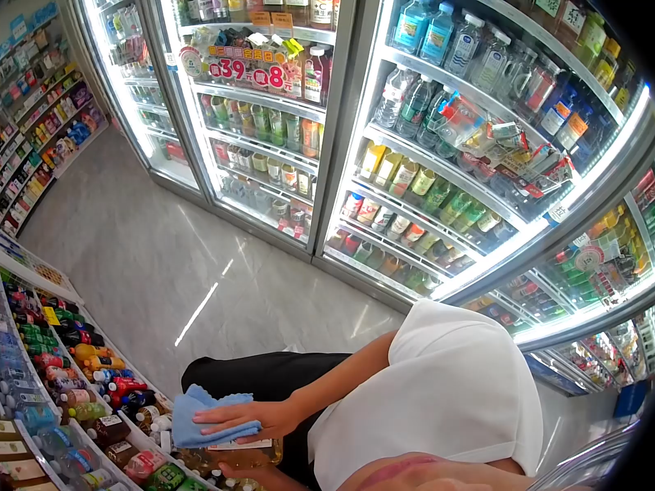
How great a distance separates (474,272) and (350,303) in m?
0.727

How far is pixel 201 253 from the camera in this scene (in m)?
1.345

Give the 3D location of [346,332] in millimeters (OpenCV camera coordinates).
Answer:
(109, 473, 1323)

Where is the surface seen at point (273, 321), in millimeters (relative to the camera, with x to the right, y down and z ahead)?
(-280, 400, 1265)

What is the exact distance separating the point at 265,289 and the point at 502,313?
133.5cm

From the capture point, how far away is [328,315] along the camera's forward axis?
1.359 m

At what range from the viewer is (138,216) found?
4.496ft

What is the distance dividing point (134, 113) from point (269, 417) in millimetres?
1706

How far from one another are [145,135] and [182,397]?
1.607m

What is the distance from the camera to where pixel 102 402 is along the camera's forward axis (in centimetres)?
50.4

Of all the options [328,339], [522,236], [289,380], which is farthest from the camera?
[328,339]

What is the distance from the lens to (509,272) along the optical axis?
769mm

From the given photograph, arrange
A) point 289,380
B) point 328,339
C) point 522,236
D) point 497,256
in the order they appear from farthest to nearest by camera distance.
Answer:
point 328,339 > point 497,256 > point 522,236 > point 289,380

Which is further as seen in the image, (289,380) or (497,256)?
(497,256)

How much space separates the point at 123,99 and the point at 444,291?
2053 millimetres

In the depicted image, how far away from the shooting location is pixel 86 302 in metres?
1.021

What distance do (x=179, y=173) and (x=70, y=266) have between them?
1.166 m

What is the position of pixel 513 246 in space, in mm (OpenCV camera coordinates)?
(640, 2, 685)

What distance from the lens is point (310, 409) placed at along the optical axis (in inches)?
13.99

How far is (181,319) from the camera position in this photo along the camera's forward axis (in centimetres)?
120.3

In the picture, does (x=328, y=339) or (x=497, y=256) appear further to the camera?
(x=328, y=339)

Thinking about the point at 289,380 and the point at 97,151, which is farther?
the point at 97,151

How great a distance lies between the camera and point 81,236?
1.259m
